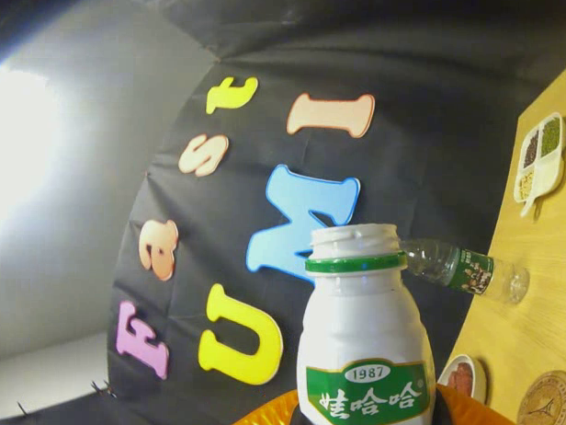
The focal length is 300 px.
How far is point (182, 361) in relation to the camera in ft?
2.943

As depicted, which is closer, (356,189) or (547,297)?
(547,297)

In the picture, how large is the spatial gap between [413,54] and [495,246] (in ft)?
2.675

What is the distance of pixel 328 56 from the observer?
1013mm

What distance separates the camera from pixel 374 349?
8.4 centimetres

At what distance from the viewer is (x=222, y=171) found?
104.1cm

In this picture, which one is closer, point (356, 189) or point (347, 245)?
point (347, 245)

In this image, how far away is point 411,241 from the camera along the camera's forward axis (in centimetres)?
34.6

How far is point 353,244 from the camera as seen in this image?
3.93 inches

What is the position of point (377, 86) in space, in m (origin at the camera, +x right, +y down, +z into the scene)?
(0.268, -0.494, 0.892)

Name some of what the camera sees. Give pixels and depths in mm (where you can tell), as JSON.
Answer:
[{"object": "white divided tray", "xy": [542, 157], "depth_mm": 325}, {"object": "clear water bottle", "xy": [464, 268]}, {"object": "small white dish", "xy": [462, 376], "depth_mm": 286}, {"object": "plain white wall", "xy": [84, 229]}]

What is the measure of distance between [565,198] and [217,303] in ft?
2.984

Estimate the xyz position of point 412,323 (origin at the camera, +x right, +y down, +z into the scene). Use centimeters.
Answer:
(4.4, 4.4, 9.1)

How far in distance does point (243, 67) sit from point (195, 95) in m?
0.269

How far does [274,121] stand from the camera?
1.020 meters

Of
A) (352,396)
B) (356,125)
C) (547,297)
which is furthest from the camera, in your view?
(356,125)

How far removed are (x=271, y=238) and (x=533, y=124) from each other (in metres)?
0.740

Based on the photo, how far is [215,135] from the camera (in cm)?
113.3
